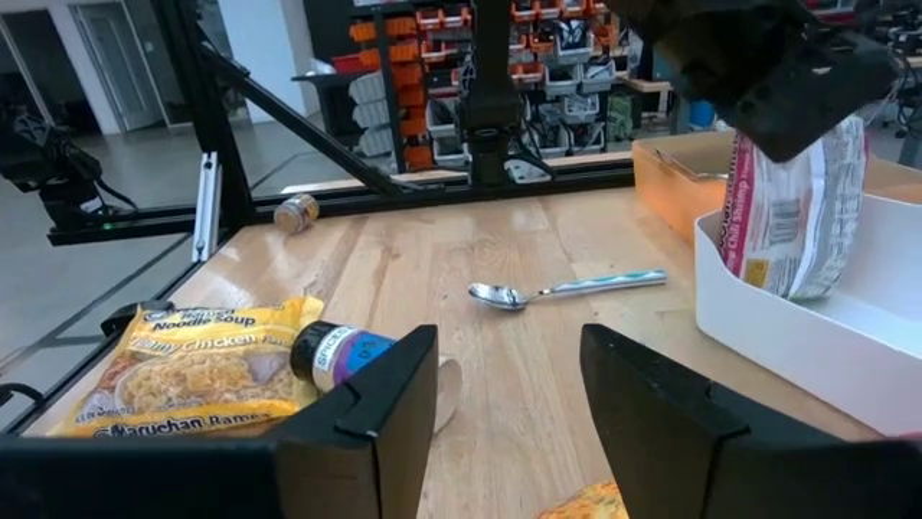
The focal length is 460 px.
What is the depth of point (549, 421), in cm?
28.1
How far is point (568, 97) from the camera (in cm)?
208.0
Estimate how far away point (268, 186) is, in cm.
341.0
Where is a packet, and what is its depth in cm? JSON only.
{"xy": [793, 203], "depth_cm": 30.3}
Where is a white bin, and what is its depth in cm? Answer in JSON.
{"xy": [807, 332], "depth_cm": 26.4}
